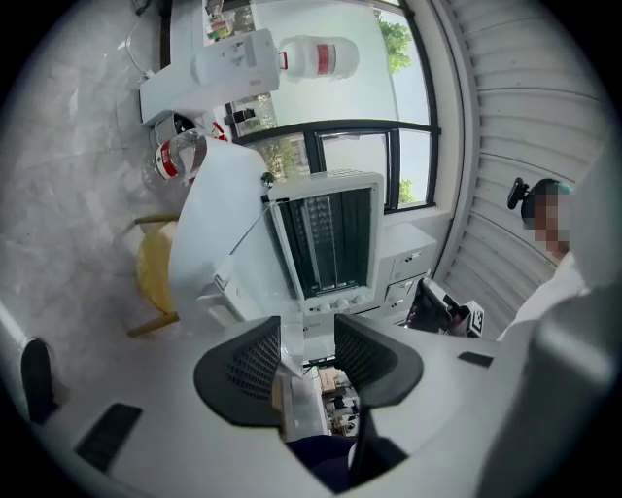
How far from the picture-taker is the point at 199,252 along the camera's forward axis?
126 mm

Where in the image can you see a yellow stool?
(155,272)

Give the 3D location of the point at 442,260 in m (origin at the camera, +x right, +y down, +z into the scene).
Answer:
(1.958, 0.204, 1.742)

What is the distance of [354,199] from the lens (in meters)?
0.355

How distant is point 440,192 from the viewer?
1.450m

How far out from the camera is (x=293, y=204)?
32.5cm

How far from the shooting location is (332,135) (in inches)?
50.00

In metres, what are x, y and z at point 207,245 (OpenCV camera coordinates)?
(-0.106, -0.001, 0.134)

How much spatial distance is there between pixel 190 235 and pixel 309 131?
4.489 feet

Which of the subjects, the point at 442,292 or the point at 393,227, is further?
the point at 393,227

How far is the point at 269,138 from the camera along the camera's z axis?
1.062 metres

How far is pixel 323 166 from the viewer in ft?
4.105

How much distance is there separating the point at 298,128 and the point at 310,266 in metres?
1.200

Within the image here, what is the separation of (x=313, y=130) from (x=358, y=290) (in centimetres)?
128.6

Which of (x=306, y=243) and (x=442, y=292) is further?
(x=306, y=243)

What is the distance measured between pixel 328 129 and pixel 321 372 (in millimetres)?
5176

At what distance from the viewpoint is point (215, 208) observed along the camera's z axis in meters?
0.148

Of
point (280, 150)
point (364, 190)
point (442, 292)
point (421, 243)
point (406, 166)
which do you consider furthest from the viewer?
point (406, 166)
